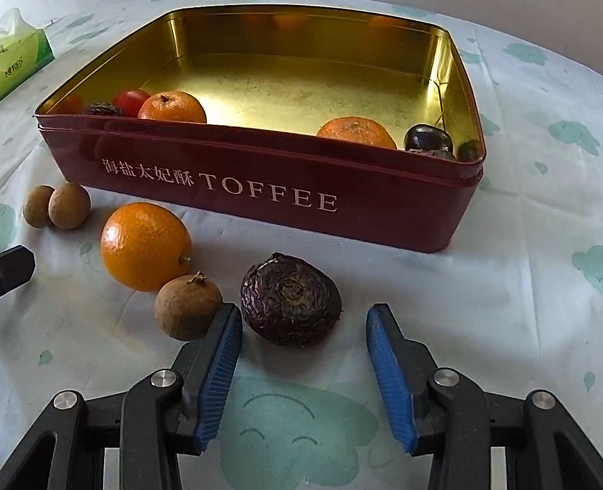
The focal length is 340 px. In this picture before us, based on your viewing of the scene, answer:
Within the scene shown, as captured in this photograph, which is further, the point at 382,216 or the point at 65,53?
the point at 65,53

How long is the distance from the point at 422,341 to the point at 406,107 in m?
0.166

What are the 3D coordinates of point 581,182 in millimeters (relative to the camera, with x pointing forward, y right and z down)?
(178, 196, -41)

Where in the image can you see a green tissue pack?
[8, 68]

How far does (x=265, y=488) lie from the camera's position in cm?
9.3

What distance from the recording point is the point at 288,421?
0.108 metres

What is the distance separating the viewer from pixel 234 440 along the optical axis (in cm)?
10.3

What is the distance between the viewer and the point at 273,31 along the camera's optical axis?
0.245 meters

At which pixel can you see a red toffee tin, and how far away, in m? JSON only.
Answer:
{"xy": [282, 193], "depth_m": 0.141}

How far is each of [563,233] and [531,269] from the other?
42mm

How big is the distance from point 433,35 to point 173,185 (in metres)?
0.214

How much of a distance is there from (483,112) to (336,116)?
0.385 ft

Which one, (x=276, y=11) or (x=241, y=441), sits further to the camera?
(x=276, y=11)

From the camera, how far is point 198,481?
0.094 meters

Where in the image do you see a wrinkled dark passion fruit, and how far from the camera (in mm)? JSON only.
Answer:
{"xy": [291, 299], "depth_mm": 114}

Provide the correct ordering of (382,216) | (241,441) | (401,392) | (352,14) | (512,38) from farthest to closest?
(512,38) > (352,14) > (382,216) > (241,441) > (401,392)

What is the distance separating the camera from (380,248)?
0.493 feet

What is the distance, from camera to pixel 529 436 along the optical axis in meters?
0.056

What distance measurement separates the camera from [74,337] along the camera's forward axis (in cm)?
12.2

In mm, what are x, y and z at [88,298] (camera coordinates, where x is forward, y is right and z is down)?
(134, -97, 26)
